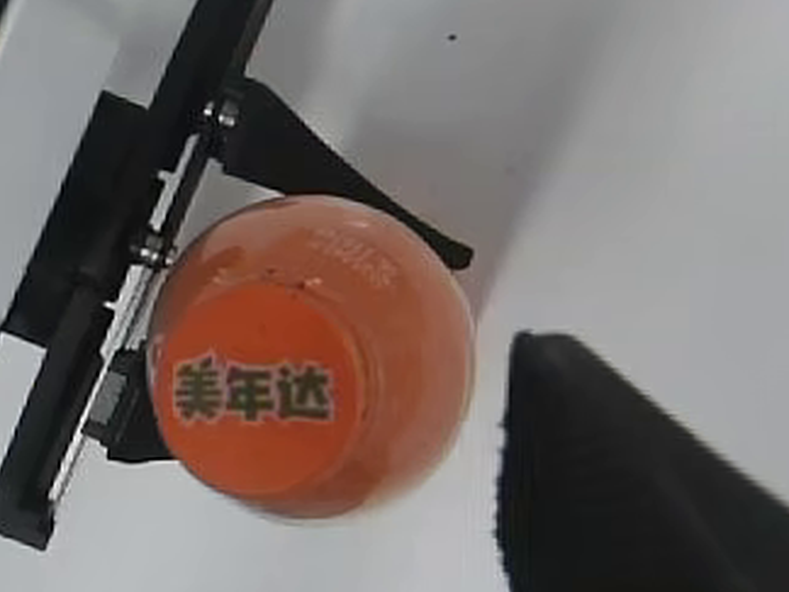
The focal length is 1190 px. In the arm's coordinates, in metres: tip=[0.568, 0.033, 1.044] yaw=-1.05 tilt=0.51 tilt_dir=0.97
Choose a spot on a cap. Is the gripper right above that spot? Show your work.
Cap: at (269, 386)
Where the gripper would land: (287, 377)
Gap right in the picture ~ -0.002 m
Gap up in the picture ~ -0.001 m
Picture right, in the arm's axes = (cos(yaw), sin(yaw)) = (cos(-1.05), sin(-1.05)) = (0.498, -0.867)
Picture up, in the arm's axes = (-sin(yaw), cos(yaw)) = (0.867, 0.498)
Move = gap right * picture right + gap up * picture up = -0.002 * (0.498, -0.867) + (-0.001) * (0.867, 0.498) = (-0.002, 0.001) m
Target = tip + move = (0.568, 0.033) + (-0.002, 0.001) = (0.566, 0.034) m
Distance to move = sqrt((-0.002)**2 + 0.001**2) = 0.002 m
Lined up (within 0.02 m)? 0.002 < 0.02, so yes
